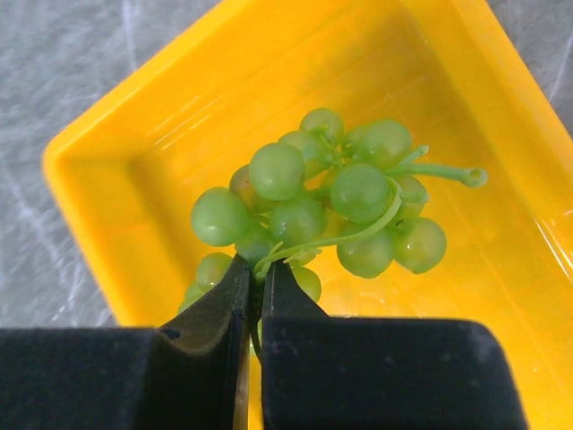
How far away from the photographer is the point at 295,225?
12.4 centimetres

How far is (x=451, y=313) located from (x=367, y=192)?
0.15 m

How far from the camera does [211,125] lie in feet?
0.88

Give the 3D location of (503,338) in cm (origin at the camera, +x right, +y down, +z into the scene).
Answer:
(12.7, 7.2, 22.9)

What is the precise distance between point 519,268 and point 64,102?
34.1cm

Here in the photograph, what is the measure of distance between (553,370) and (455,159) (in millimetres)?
133

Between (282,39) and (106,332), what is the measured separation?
0.23 metres

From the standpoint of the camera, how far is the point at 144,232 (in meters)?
0.27

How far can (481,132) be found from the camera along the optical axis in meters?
0.22

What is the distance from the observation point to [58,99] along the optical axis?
0.997ft

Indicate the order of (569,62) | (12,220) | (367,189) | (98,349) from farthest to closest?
(12,220), (569,62), (367,189), (98,349)

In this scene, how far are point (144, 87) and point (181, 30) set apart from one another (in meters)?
0.09

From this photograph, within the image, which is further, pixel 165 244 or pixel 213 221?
pixel 165 244

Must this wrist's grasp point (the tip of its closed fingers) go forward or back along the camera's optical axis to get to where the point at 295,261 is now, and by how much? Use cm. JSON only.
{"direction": "back", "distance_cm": 2.0}

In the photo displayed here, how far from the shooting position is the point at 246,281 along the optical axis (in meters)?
0.11

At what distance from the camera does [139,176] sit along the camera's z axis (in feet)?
0.93

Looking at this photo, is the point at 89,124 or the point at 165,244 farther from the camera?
the point at 165,244

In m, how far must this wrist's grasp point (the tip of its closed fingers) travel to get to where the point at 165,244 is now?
0.15

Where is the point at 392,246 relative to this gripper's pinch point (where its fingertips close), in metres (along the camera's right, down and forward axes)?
(0.042, -0.008, -0.024)

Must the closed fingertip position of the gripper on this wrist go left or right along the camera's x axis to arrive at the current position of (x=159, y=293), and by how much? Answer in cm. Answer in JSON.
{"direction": "left", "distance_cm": 7.6}

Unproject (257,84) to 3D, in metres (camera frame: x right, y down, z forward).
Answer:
(-0.019, -0.086, 0.256)

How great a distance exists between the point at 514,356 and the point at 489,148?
12.3 centimetres

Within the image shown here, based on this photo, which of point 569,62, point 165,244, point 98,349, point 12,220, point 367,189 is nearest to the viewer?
point 98,349

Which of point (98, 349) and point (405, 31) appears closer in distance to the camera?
point (98, 349)

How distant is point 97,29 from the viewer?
0.29 m

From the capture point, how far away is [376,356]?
0.106ft

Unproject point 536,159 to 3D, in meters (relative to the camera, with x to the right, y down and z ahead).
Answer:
(0.117, -0.026, 0.181)
